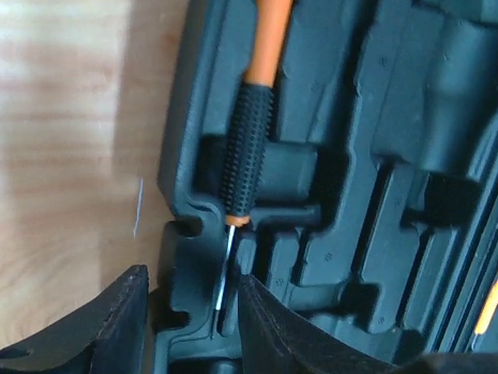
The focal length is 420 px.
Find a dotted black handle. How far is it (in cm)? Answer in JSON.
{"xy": [252, 118], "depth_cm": 13.0}
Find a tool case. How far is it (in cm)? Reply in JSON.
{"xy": [387, 212], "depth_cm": 16.1}
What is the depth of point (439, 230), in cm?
17.6
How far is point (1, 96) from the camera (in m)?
0.129
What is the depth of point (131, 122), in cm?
14.5
